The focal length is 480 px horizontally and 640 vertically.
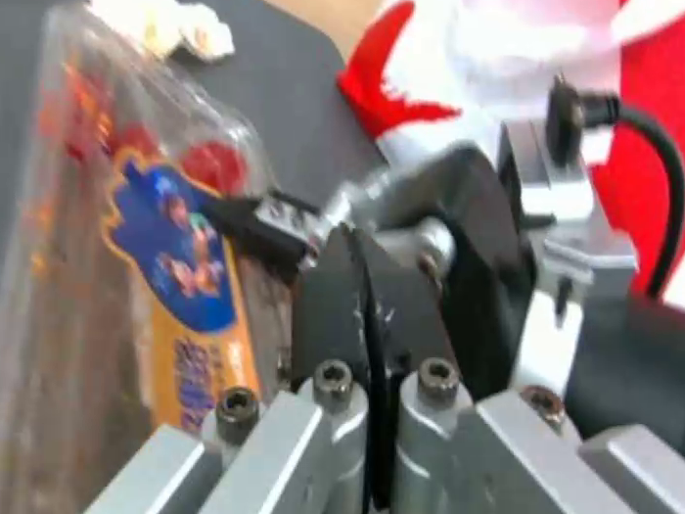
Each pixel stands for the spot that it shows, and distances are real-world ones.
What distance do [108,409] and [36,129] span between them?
0.107 metres

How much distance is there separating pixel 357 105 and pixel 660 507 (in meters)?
0.355

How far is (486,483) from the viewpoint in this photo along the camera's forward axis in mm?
83

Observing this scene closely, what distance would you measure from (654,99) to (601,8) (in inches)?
1.61

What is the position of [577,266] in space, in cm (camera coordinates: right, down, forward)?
(6.1, 0.2, 12.9)

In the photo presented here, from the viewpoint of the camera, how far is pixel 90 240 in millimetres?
187

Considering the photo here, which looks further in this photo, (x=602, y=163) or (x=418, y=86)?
(x=418, y=86)

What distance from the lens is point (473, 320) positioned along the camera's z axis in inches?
5.40

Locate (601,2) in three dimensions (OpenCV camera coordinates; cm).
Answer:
(12.1, -9.0, 23.3)

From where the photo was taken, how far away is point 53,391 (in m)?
0.153

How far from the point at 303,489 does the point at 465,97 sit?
0.264 m

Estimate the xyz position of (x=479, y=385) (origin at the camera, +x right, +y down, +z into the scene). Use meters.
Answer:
(0.040, 0.028, 0.143)

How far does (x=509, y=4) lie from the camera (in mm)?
269

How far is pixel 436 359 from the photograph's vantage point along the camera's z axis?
101 millimetres

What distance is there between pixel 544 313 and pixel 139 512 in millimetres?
104

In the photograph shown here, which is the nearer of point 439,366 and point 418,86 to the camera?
point 439,366

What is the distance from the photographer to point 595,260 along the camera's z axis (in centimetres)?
12.7

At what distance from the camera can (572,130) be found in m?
0.160

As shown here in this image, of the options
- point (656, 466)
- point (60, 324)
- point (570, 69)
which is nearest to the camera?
point (656, 466)

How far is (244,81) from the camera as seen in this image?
0.339 meters

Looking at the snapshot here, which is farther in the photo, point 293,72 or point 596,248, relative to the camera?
point 293,72

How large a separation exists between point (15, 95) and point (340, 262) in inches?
6.80

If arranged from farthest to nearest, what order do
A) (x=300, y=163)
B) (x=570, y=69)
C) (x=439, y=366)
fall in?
(x=300, y=163)
(x=570, y=69)
(x=439, y=366)
